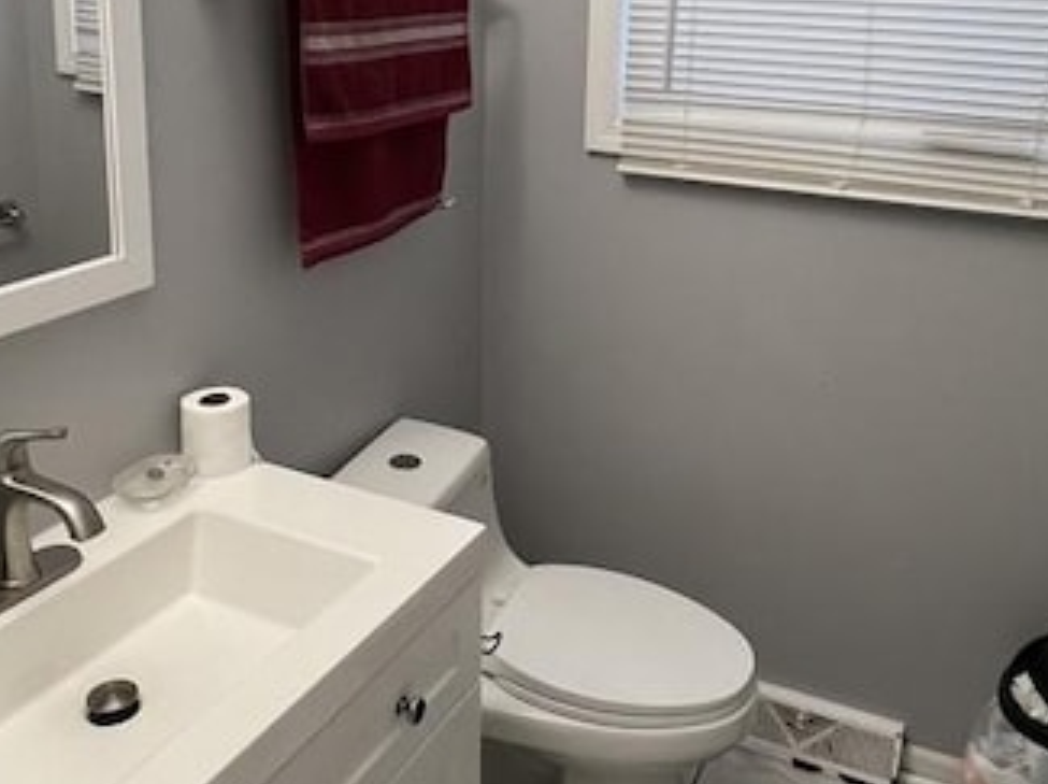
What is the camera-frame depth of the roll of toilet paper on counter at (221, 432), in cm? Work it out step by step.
Opposite edges: (215, 385), (215, 479)
Actual size parallel to the image plane ≈ 12.4 cm
Size in the image = 479 - 385 = 94 px
Focal length ≈ 1120 px
Depth = focal length · actual size / size in the image = 1120 · 12.4 / 94 = 147.7 cm
